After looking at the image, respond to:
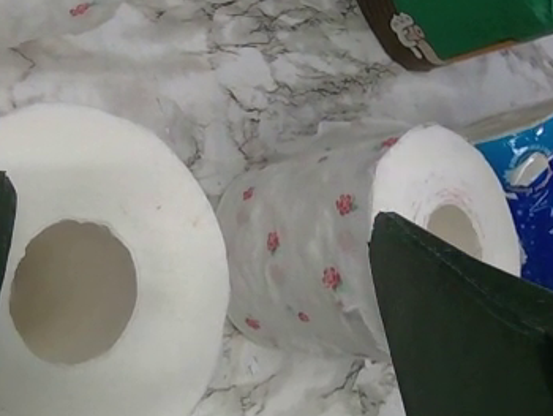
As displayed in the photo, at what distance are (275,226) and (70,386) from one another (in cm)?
14.7

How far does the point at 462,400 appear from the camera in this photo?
101mm

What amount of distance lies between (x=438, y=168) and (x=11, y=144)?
195 mm

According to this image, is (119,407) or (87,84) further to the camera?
(87,84)

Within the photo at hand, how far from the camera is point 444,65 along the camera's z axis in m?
0.519

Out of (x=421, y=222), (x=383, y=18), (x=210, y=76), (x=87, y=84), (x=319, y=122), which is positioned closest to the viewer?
(x=421, y=222)

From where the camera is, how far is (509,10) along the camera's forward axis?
395 mm

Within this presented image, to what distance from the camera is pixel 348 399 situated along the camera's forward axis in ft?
1.311

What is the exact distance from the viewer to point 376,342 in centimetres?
27.6

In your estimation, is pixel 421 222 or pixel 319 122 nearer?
pixel 421 222

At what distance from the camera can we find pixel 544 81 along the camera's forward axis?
632mm

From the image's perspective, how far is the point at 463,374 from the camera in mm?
100

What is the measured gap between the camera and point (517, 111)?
1.422ft

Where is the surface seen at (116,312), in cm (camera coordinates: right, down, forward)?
(-4.7, 3.0, 18.0)

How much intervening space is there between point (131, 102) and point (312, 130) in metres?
0.132

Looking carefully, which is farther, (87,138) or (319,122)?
(319,122)

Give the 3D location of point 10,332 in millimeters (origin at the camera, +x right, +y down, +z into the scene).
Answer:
(-70, 33, 158)

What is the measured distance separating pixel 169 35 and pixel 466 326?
28.1 centimetres

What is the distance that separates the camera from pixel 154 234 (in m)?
0.190

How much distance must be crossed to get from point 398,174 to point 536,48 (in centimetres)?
43.9

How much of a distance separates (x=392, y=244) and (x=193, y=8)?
26.1cm

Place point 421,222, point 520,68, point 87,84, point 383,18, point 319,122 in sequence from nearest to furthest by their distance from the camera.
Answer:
point 421,222 → point 87,84 → point 319,122 → point 383,18 → point 520,68

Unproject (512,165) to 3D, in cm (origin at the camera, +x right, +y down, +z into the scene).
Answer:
(14.5, -2.7, 39.7)
